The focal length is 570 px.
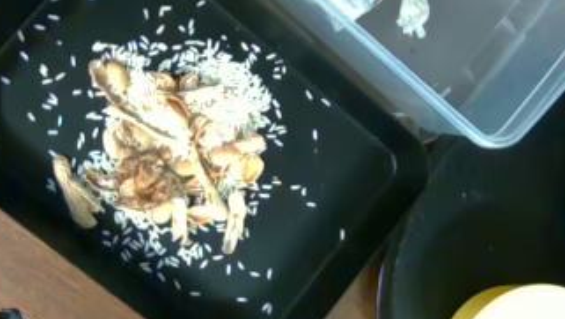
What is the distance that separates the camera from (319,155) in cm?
38.8

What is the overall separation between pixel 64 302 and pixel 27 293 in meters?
0.023

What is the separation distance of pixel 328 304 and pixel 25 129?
220 mm

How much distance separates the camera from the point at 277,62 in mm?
382

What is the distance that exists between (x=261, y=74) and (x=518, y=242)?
21.9 cm

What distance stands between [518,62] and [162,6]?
0.236m

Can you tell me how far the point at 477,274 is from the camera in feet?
1.319

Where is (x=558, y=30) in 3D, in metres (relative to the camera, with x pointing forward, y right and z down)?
(0.346, 0.174, -0.081)

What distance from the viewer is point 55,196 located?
1.205 feet

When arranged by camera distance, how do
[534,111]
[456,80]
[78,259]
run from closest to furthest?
1. [534,111]
2. [78,259]
3. [456,80]

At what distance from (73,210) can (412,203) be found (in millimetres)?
217

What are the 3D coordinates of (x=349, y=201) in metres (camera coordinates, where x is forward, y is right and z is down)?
(0.391, 0.046, 0.029)

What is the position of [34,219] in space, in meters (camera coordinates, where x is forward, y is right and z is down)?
(0.360, -0.152, 0.036)

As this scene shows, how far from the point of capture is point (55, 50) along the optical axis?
366 millimetres

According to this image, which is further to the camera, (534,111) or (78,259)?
(78,259)

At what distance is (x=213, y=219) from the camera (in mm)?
377

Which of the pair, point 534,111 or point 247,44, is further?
point 247,44

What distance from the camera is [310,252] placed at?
1.274ft

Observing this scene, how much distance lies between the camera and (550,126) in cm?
40.7

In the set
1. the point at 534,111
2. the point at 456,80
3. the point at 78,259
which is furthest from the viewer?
the point at 456,80

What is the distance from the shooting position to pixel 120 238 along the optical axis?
37.2 centimetres

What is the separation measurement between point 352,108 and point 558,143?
0.159m

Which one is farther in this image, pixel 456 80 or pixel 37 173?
pixel 456 80
